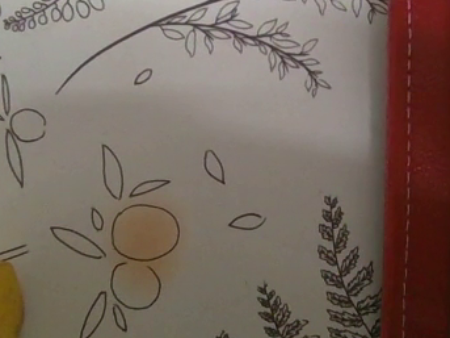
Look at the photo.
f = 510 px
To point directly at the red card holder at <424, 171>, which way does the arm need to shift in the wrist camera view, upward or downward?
up
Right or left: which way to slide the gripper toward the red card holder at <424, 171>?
right
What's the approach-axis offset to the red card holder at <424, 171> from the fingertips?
0.012 meters
